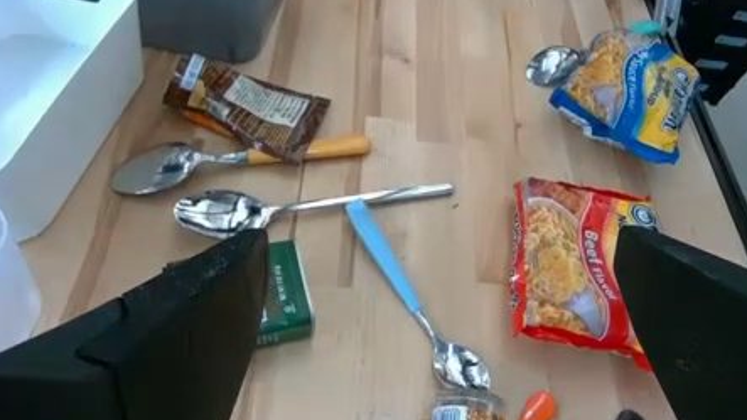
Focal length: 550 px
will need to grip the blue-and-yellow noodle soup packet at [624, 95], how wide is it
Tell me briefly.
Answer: The blue-and-yellow noodle soup packet at [624, 95]: about 10.3 centimeters.
